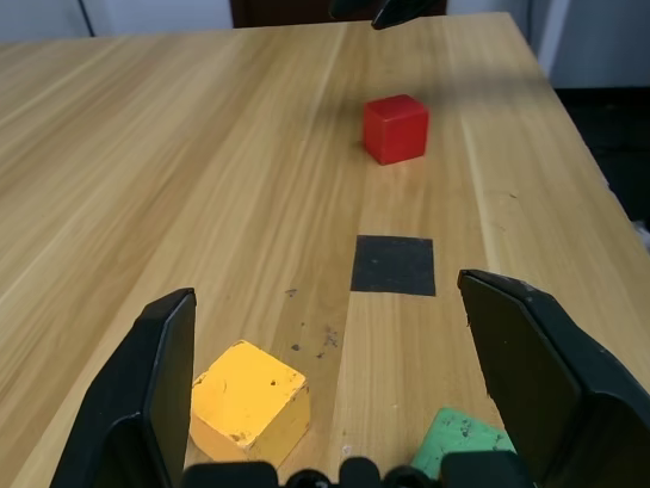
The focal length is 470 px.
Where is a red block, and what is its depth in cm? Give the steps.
Pixel: (396, 122)
Edge pixels: (363, 130), (427, 130)
Size in pixels = 427 - 363 = 64 px
True size ≈ 5.2 cm
Depth = focal length * true size / size in pixels = 470 * 5.2 / 64 = 38.2 cm
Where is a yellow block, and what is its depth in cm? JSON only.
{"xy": [251, 402], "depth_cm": 18.5}
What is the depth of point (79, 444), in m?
0.07
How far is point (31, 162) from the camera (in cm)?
45.7
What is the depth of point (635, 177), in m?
1.56
